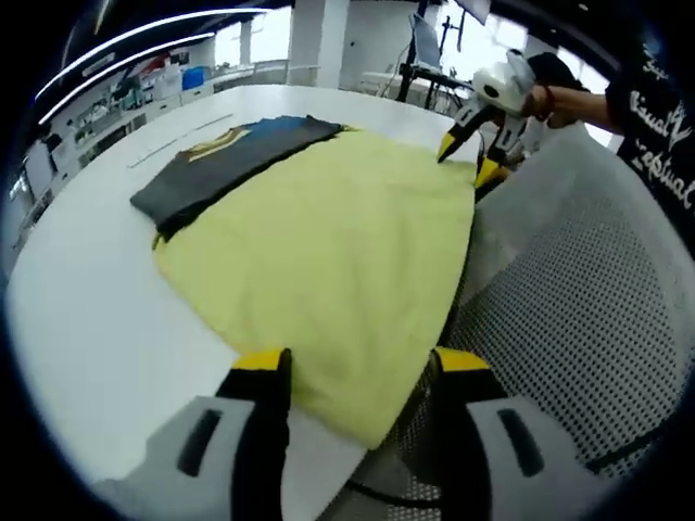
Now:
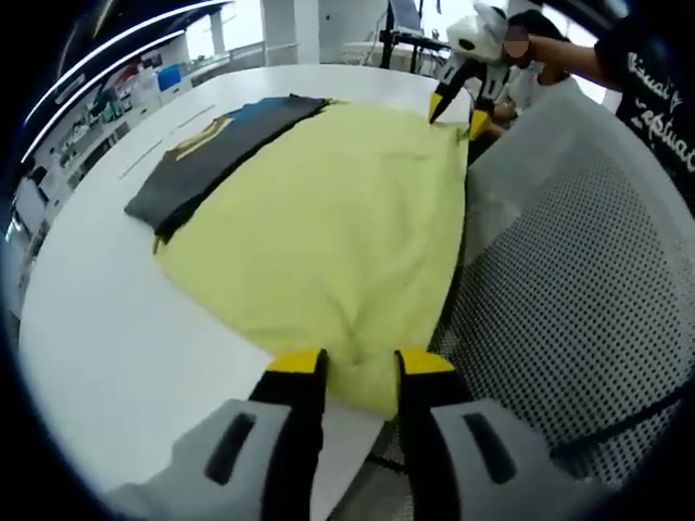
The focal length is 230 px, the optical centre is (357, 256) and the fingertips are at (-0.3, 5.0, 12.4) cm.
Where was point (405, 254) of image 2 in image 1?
[404, 286]
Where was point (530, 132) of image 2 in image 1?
[536, 174]
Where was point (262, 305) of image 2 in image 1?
[255, 318]
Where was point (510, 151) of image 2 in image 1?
[515, 192]
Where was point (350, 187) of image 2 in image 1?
[356, 214]
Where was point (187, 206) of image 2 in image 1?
[192, 209]
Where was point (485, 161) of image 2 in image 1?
[490, 200]
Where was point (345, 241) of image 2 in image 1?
[346, 267]
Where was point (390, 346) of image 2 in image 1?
[380, 374]
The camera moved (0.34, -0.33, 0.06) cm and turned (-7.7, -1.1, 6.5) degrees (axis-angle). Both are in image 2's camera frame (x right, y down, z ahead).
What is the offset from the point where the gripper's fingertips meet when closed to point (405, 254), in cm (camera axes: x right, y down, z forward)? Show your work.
Match in image 1: (404, 286)
Lens distortion: small
With the camera's turn undone = (404, 286) rotated by (7.7, 1.1, -6.5) degrees = (410, 249)
Disparity in x = 410 - 405 = 5 px, too small to triangulate
Estimated depth ≈ 16.8 cm
Right of the camera = (x - centre x) × depth / focal length = (405 - 357) × 16.8 / 230 = 3.5 cm
Down from the camera = (y - centre y) × depth / focal length = (254 - 256) × 16.8 / 230 = -0.1 cm
Offset = (right, down, depth) - fingertips = (3.5, -0.1, 16.8) - (-0.3, 5.0, 12.4) = (3.8, -5.1, 4.4) cm
Would closing now pinch that exact spot? no
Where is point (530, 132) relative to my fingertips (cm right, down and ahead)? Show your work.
Match in image 1: (536, 174)
Lens distortion: too large to triangulate
Estimated depth ≈ 14.3 cm
Right of the camera ≈ 16.0 cm
Down from the camera ≈ -11.4 cm
Offset = (right, down, depth) - fingertips = (16.0, -11.4, 14.3) - (-0.3, 5.0, 12.4) = (16.3, -16.4, 1.9) cm
Would closing now pinch that exact spot? no
